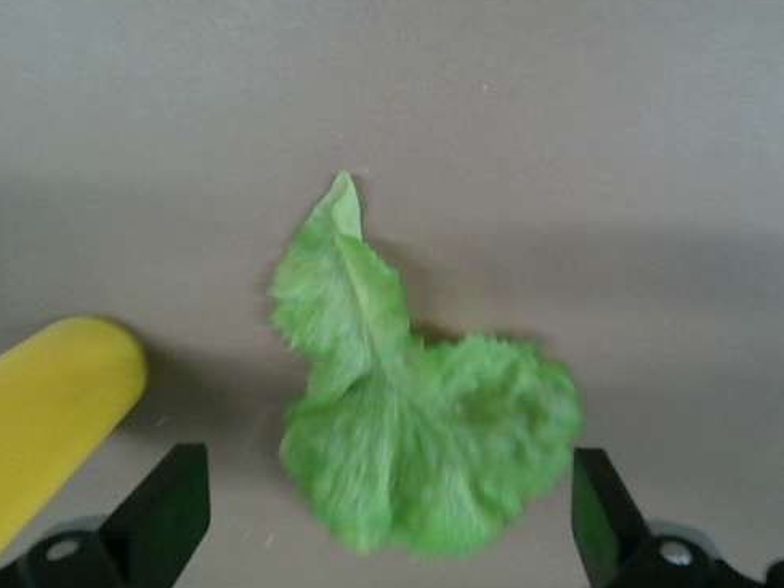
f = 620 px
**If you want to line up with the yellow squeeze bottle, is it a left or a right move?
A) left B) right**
A) left

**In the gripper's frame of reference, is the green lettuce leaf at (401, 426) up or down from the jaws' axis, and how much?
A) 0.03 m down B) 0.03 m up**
A) 0.03 m down

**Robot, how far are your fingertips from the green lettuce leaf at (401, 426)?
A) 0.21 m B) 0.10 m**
B) 0.10 m

